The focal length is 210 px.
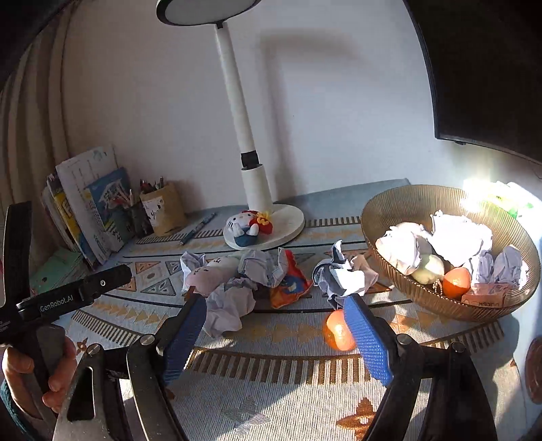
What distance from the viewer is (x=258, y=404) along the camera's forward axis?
0.469ft

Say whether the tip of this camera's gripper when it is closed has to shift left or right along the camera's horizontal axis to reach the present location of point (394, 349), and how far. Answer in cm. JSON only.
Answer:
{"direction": "right", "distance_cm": 4.7}

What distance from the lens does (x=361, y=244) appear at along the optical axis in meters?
0.31

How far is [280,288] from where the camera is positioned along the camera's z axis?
24.2 cm

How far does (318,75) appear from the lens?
315 millimetres

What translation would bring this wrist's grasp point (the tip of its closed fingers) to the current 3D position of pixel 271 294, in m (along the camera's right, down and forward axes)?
(-0.003, 0.027, 0.109)

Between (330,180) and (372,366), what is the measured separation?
0.42 meters

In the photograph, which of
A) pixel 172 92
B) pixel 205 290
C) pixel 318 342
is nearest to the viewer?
pixel 318 342

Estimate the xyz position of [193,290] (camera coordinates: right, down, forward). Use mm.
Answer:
(-88, 56, 217)

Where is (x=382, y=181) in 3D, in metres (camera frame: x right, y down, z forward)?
(0.246, -0.134, 0.413)

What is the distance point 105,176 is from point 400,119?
2.433ft

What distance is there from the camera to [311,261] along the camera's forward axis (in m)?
0.30

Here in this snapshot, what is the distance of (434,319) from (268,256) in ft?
0.69

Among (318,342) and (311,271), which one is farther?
(311,271)

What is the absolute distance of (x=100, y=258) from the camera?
16.92 inches

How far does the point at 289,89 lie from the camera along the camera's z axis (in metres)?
0.34

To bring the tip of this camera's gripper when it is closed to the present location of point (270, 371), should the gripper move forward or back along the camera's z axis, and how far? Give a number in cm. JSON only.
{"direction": "forward", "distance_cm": 4.3}

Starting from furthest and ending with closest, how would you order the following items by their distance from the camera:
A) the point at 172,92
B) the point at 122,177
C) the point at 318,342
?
the point at 122,177 > the point at 172,92 > the point at 318,342

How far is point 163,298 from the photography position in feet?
0.94

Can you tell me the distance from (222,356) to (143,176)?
544 mm

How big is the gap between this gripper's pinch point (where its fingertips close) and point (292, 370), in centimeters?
9.6

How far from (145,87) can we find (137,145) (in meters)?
0.17

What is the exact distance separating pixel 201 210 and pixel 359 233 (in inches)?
15.76

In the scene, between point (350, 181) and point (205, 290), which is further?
point (350, 181)

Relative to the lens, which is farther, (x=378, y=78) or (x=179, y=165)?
(x=179, y=165)

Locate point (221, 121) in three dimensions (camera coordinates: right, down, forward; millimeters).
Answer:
(-116, -263, 401)

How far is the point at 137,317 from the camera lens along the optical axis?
0.841ft
